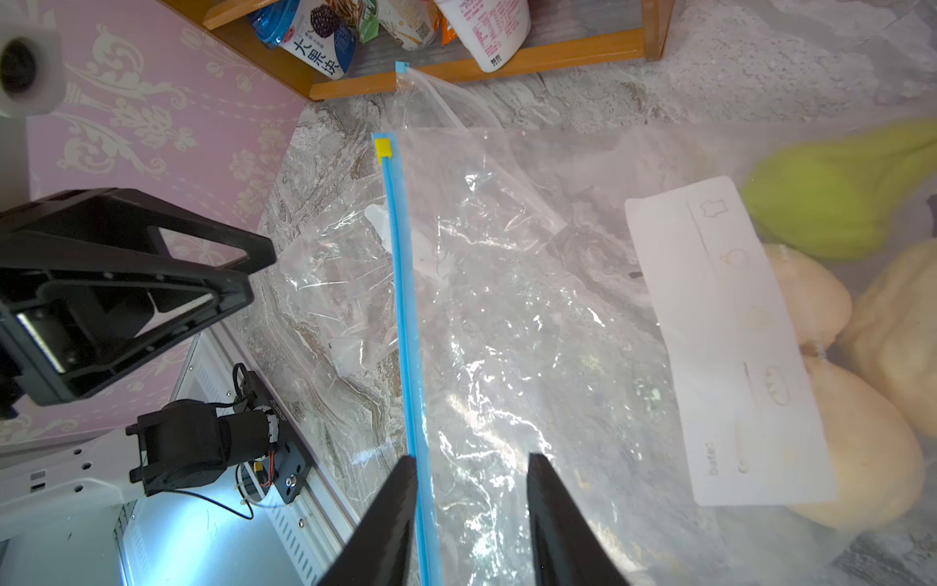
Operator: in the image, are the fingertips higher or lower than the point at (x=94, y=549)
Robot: Higher
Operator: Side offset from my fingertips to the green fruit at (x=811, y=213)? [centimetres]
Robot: Right: 18.7 centimetres
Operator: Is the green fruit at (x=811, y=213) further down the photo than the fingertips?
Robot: No
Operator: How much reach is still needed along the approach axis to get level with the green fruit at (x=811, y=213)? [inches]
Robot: Around 4.6 inches
